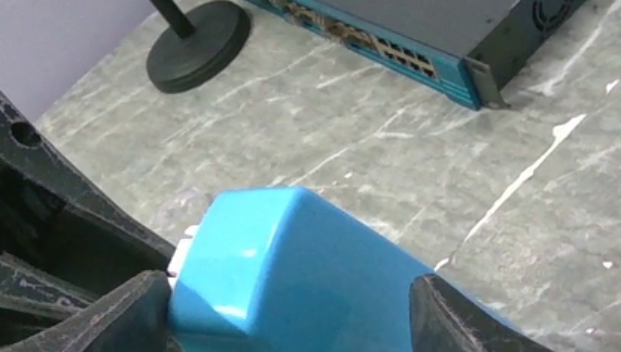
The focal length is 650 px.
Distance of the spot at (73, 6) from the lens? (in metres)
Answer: 0.703 metres
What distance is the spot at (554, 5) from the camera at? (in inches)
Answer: 15.9 inches
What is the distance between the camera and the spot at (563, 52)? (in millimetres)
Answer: 403 millimetres
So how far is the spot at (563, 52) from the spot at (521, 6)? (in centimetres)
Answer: 4.3 centimetres
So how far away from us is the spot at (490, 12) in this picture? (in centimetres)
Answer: 39.2 centimetres
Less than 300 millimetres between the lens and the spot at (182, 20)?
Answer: no
